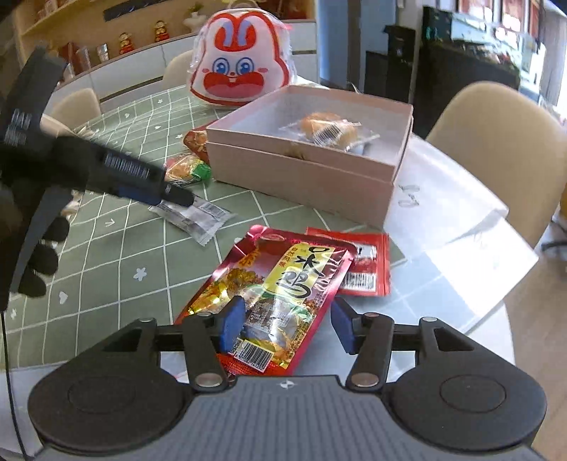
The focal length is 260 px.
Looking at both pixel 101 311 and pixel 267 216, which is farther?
pixel 267 216

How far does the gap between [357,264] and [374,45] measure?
2.992 metres

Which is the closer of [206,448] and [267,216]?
[206,448]

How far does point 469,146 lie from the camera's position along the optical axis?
0.511 metres

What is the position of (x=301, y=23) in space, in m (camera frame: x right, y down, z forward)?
(0.078, -1.197, 1.087)

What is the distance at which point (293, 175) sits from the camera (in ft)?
0.814

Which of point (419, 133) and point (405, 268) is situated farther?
point (419, 133)

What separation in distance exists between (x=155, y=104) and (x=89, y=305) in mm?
589

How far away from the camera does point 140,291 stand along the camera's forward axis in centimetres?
20.1

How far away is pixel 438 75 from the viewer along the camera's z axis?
154.6 cm

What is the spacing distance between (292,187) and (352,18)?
3.223 metres

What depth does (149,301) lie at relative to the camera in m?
0.194

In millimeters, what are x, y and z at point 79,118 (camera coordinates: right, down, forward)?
(-892, -527, 781)

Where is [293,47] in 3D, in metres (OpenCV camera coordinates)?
(0.035, -1.074, 1.182)

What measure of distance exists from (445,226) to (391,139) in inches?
6.52

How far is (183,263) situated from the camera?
220mm

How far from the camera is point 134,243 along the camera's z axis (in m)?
0.240

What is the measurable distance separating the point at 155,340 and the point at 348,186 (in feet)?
0.654

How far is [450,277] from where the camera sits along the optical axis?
195mm

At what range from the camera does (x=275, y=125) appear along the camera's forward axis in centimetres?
36.9

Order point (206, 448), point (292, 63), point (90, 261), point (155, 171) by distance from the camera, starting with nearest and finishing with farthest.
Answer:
point (206, 448)
point (155, 171)
point (90, 261)
point (292, 63)

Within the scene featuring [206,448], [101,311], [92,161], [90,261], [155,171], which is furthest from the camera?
[90,261]
